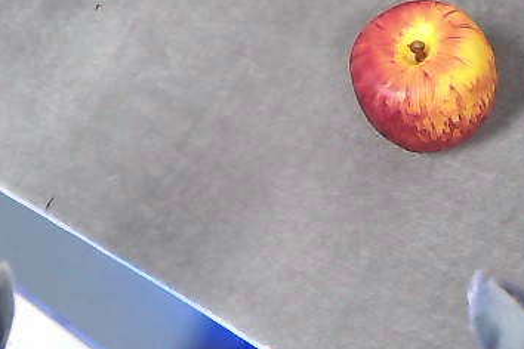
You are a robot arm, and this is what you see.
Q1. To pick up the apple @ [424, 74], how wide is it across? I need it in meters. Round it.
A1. Something like 0.07 m.

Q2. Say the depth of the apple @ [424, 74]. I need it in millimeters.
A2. I'd estimate 312 mm.

